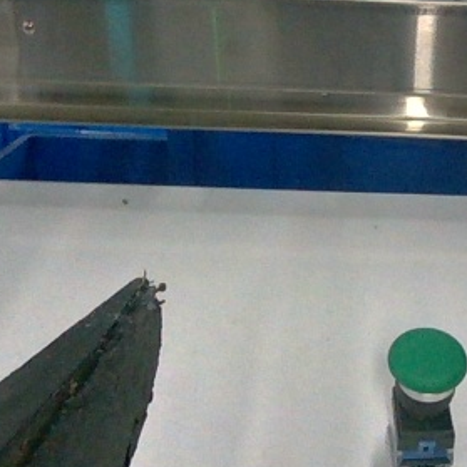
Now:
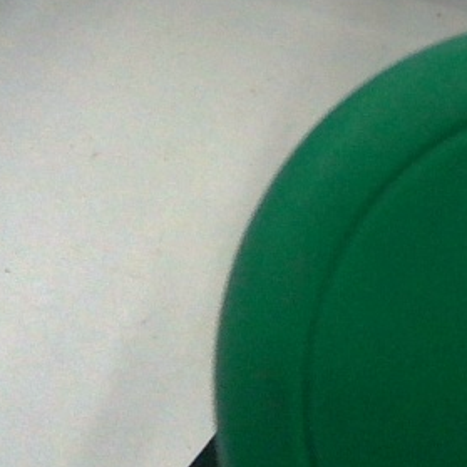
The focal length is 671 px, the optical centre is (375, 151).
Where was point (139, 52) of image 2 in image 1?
hidden
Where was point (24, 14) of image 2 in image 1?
[27, 294]
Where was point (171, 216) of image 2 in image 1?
[183, 443]
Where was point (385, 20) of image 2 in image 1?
[333, 240]
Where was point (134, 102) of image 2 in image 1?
hidden
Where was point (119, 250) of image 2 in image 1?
out of view
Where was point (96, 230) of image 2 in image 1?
out of view
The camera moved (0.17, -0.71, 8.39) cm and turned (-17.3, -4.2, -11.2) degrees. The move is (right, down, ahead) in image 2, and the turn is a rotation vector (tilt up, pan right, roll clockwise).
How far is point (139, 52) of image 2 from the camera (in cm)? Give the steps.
In image 1: hidden, so can't triangulate
Depth by eye ≈ 38.4 cm
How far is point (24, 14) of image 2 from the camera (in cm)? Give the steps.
In image 1: (27, 294)
Lens distortion: small
Corrected for the turn = (27, 294) rotated by (17.3, 4.2, 11.2) degrees = (88, 26)
Disparity in x = 88 - 24 = 64 px
Pixels from centre = 88 - 375 = -287 px
Depth = (focal length * move right - pixels from centre * move ahead) / disparity = (671 * 0.17 - (-287) * 8.39) / 64 = (114.07 - (-2407.93)) / 64 = 2522 / 64 = 39.4 cm
